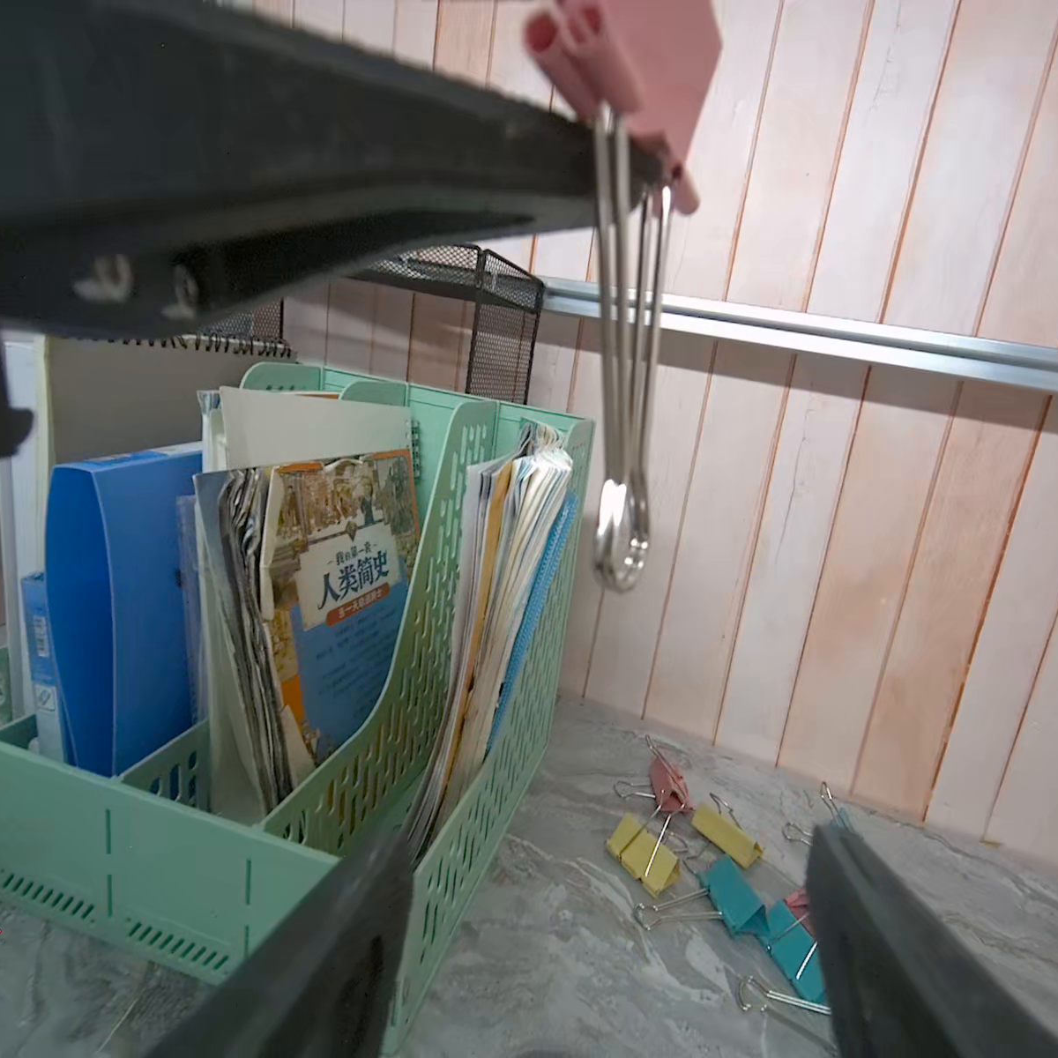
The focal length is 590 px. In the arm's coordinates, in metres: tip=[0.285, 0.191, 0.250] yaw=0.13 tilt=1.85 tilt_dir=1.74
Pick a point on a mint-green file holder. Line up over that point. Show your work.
Mint-green file holder: pixel (115, 857)
Going straight down, the gripper lands: below the image
Gap right in the image ≈ -0.225 m
Gap up in the image ≈ 0.173 m
Image right, in the arm's axes = (cos(yaw), sin(yaw)) = (cos(0.13), sin(0.13)) = (0.992, 0.130)
Image up, in the arm's axes = (-sin(yaw), cos(yaw)) = (-0.130, 0.992)
Move = gap right × image right + gap up × image up = -0.225 × (0.992, 0.130) + 0.173 × (-0.130, 0.992) = (-0.246, 0.142) m
Target = tip + move = (0.285, 0.191) + (-0.246, 0.142) = (0.039, 0.333) m
Distance to move = √((-0.246)² + 0.142²) = 0.284 m
Lined up before moving (within 0.02 m)? 0.284 ≥ 0.02, so no
